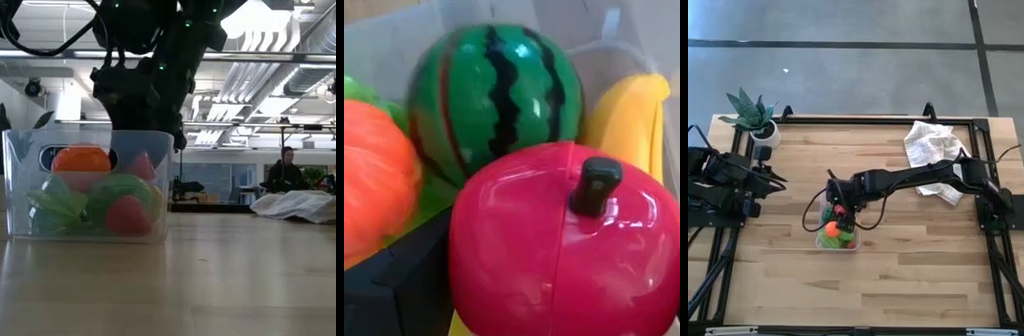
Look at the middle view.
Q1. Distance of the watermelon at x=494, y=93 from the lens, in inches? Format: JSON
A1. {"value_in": 3.5}

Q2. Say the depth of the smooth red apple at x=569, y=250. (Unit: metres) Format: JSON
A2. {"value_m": 0.068}

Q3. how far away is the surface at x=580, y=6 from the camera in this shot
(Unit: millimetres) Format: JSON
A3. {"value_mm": 159}

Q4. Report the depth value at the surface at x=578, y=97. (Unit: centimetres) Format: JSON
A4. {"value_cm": 10.2}

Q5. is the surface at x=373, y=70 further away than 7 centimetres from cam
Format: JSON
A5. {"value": true}

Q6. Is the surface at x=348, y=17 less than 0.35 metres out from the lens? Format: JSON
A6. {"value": true}

